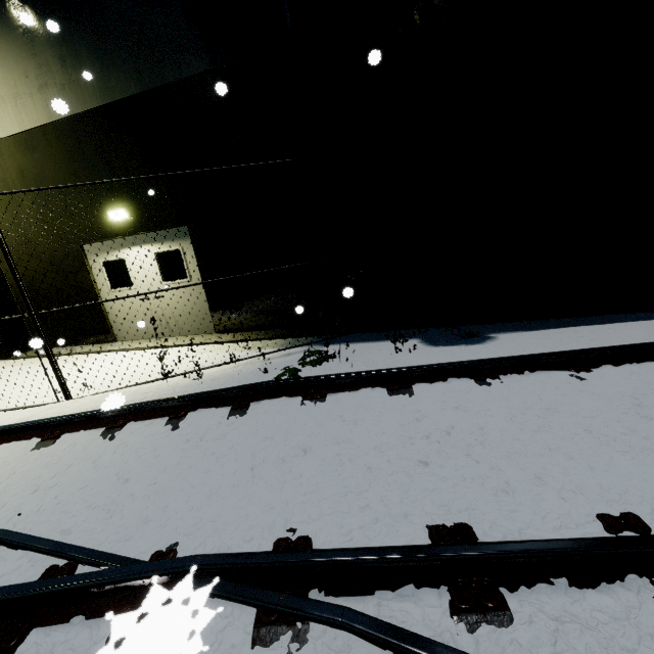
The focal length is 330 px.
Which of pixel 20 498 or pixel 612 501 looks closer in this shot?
pixel 612 501

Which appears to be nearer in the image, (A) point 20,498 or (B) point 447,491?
(B) point 447,491

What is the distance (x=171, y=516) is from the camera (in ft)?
7.42

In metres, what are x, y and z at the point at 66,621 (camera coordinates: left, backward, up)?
(1.35, -1.69, -1.53)

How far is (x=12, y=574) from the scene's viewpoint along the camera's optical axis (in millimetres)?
2020

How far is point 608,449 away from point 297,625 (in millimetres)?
2293

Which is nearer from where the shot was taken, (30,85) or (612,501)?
(612,501)

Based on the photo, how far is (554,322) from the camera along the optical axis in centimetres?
531

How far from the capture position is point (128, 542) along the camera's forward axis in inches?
83.2

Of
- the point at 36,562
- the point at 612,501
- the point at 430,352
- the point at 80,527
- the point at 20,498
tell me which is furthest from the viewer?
the point at 430,352

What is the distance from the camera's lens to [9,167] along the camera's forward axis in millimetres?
7535

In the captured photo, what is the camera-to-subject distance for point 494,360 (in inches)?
135

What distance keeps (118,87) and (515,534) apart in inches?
355

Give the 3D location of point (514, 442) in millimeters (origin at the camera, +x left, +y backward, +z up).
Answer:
(-1417, -2471, -876)

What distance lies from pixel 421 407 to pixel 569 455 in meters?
1.16

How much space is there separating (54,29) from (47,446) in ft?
18.1

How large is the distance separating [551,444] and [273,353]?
4.22 m

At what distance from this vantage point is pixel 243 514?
7.18 feet

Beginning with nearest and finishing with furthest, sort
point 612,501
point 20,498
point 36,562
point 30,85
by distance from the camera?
point 612,501, point 36,562, point 20,498, point 30,85

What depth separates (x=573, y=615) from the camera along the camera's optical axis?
141 cm

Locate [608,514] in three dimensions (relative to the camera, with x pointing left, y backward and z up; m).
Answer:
(-1.53, -1.78, -1.02)

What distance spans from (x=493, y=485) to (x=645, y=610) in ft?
2.59

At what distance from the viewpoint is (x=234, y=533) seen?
204 cm
